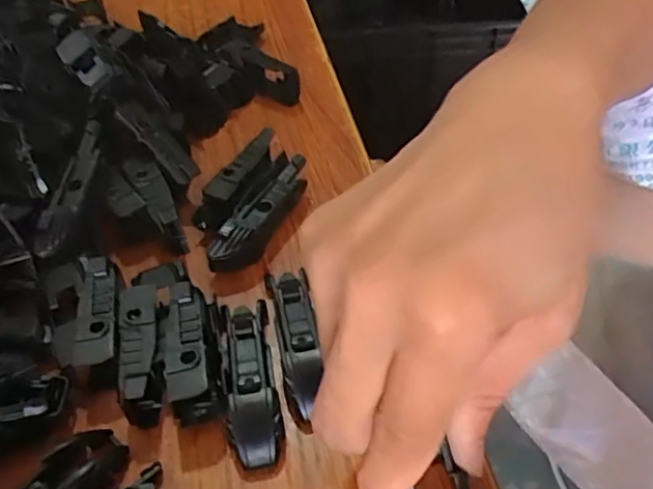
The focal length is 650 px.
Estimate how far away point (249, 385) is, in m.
0.247
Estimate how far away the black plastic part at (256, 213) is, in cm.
30.4
